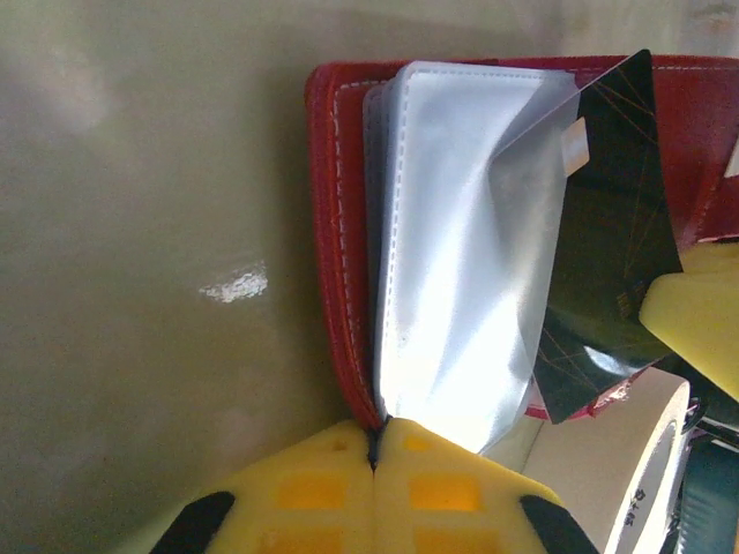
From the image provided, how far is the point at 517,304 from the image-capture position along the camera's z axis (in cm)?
10.5

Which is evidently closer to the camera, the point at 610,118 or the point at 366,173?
the point at 366,173

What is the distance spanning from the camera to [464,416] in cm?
10.7

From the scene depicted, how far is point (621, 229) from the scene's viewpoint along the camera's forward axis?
111 millimetres

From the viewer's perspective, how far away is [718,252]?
0.133m

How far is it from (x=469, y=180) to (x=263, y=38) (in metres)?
0.040

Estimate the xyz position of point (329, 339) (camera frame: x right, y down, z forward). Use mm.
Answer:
(-7, 11, 78)

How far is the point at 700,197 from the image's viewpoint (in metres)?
0.124

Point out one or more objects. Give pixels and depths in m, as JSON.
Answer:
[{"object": "dark card", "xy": [606, 242], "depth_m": 0.112}]

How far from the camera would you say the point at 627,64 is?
9.6 cm

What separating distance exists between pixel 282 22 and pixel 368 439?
0.069 meters

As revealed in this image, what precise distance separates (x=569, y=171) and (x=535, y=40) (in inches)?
1.48

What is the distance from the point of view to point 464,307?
92 millimetres

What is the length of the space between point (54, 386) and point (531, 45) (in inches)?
4.73

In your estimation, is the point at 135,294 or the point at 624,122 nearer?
the point at 135,294

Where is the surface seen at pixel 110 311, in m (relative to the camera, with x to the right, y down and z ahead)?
(-0.034, 0.004, 0.058)

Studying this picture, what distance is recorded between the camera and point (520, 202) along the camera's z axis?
0.092 m

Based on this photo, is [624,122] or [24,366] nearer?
[24,366]
